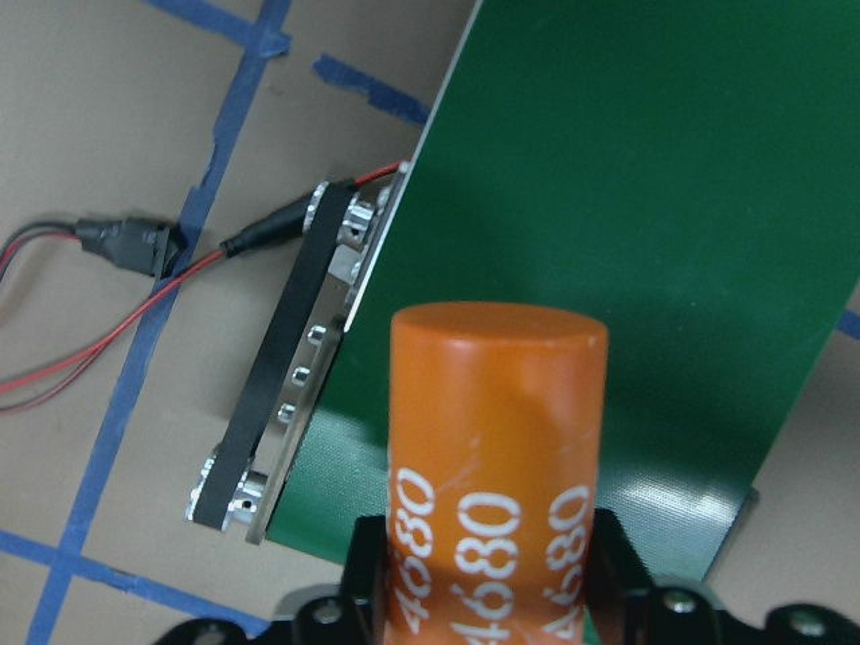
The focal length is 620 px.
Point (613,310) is three inches above the table.
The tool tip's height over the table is five inches.
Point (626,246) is three inches above the table.
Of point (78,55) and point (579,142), point (579,142) is higher.
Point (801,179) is three inches above the table.
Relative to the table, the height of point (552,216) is three inches.
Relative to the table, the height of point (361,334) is three inches.
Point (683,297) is three inches above the table.
